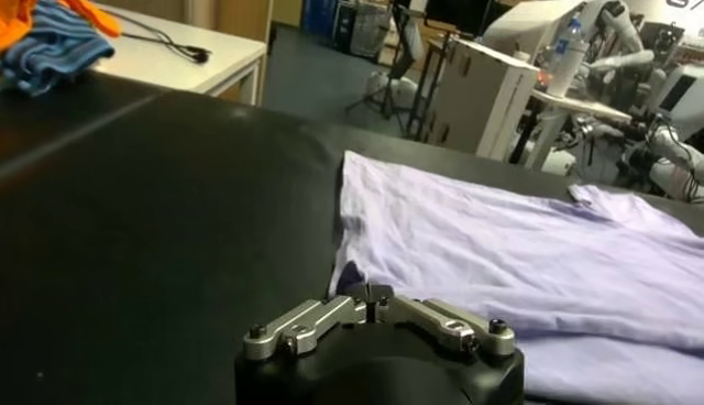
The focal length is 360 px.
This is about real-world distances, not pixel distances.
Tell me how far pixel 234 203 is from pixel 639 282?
41.3 centimetres

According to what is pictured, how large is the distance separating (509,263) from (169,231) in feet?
0.989

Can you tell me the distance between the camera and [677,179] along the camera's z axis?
1720 millimetres

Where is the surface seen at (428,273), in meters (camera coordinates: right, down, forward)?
(0.063, 0.059, 0.301)

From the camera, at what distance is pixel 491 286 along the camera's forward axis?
30.7 cm

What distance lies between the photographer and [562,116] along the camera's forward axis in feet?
4.706

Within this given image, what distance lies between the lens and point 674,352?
0.287 m

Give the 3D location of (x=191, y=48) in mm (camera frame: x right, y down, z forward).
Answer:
(-346, -331, 772)

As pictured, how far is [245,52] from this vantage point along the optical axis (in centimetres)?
92.3

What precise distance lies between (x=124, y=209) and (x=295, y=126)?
0.926 feet

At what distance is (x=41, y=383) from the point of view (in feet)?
0.573

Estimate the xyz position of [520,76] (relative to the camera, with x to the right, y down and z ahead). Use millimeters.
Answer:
(556, -417, 1185)

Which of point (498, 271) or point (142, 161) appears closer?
point (498, 271)

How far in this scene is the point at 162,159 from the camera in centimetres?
37.5

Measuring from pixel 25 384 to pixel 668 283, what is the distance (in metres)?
0.531

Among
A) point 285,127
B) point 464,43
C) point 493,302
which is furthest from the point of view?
point 464,43

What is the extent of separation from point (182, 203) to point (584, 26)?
2.921m

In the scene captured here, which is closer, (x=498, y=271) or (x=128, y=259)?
(x=128, y=259)

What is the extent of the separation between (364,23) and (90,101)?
6.026 m

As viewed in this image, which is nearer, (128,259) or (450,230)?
(128,259)

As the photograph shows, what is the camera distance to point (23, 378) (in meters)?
0.175

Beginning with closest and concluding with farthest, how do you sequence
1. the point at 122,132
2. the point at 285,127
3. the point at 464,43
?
the point at 122,132 < the point at 285,127 < the point at 464,43

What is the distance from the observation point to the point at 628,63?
2281 millimetres
